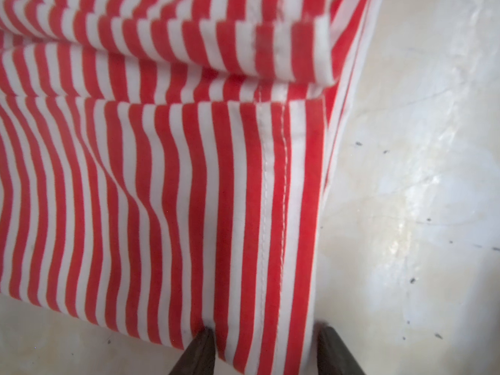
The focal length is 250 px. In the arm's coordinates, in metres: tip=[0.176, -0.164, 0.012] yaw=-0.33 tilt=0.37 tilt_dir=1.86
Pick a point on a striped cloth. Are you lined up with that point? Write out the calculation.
Striped cloth: at (119, 124)
Where the gripper would land: (259, 349)
Gap right in the image ≈ -0.048 m
Gap up in the image ≈ 0.076 m
Image right, in the arm's axes = (cos(yaw), sin(yaw)) = (cos(-0.33), sin(-0.33)) = (0.946, -0.324)
Image up, in the arm's axes = (-sin(yaw), cos(yaw)) = (0.324, 0.946)
Move = gap right × image right + gap up × image up = -0.048 × (0.946, -0.324) + 0.076 × (0.324, 0.946) = (-0.021, 0.087) m
New position = tip + move = (0.176, -0.164) + (-0.021, 0.087) = (0.155, -0.077) m
Length of the move = √((-0.021)² + 0.087²) = 0.089 m
Lined up (within 0.02 m)? 0.089 ≥ 0.02, so no
